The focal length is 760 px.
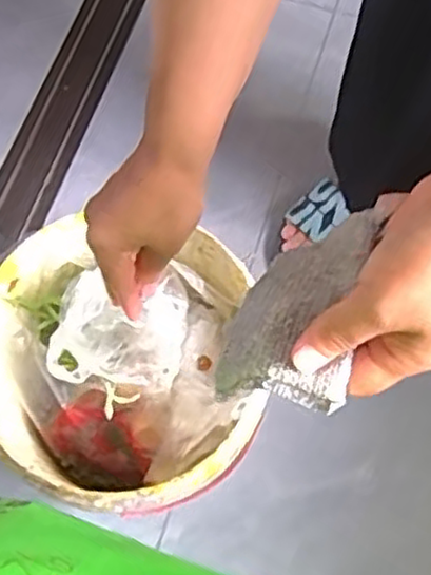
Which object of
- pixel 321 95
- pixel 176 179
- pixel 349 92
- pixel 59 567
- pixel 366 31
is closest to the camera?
pixel 59 567

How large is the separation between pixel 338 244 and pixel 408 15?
11.93 inches

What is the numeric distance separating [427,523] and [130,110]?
2.155 ft

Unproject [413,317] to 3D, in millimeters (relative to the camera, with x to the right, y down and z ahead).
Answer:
(88, 13, 342)

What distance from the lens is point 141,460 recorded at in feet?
2.515

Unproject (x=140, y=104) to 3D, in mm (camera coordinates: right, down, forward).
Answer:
(-108, -263, 1069)

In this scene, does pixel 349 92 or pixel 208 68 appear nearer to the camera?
pixel 208 68

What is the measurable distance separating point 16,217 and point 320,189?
1.310ft

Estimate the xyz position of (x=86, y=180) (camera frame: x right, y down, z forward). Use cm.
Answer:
(-17.7, -14.7, 102.4)

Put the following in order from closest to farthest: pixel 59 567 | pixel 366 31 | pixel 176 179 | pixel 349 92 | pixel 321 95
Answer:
pixel 59 567 → pixel 176 179 → pixel 366 31 → pixel 349 92 → pixel 321 95

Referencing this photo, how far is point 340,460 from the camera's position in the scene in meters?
0.904

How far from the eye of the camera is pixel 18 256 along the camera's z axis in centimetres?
70.2

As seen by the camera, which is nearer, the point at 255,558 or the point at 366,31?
the point at 366,31

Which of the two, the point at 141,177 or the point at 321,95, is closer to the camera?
the point at 141,177

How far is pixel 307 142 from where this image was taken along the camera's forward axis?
1013 millimetres

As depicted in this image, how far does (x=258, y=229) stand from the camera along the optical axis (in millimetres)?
992

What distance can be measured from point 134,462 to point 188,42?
19.23 inches

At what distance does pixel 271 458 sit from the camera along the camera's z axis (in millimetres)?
909

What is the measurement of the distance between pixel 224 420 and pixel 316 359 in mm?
286

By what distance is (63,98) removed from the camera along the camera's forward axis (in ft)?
3.460

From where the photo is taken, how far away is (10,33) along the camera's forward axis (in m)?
1.150

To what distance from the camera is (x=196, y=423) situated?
2.193 ft

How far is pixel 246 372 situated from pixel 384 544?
57.5cm
